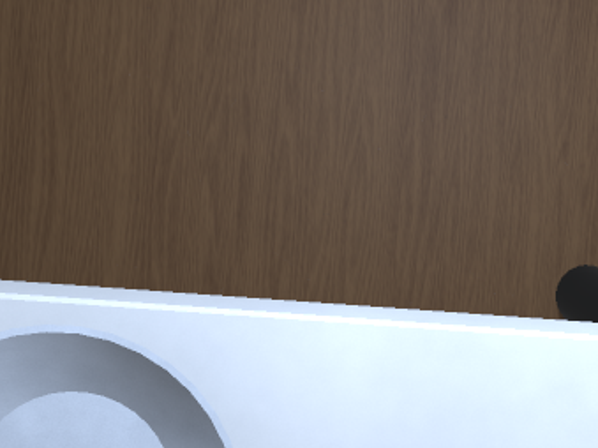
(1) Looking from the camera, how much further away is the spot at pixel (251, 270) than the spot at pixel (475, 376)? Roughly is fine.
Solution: 738 millimeters
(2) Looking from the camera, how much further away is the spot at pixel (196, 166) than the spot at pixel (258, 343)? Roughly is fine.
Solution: 723 millimeters
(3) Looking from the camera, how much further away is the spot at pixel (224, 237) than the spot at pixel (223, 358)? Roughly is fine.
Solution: 728 millimeters
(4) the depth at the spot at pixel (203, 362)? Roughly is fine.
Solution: 321 millimeters
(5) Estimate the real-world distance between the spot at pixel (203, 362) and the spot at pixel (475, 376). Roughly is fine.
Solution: 118 millimeters
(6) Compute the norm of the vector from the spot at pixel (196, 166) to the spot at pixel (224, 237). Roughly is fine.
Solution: 108 millimeters
